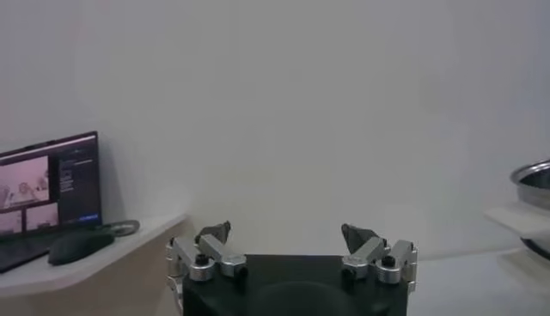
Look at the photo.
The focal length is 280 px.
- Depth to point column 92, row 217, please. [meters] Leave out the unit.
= 0.727
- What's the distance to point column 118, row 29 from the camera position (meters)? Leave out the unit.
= 0.755
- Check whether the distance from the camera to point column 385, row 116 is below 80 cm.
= yes
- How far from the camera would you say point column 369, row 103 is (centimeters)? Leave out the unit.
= 64.4
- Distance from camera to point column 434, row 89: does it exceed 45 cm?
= yes
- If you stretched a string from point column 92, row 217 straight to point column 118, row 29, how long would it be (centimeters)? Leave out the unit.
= 50.5
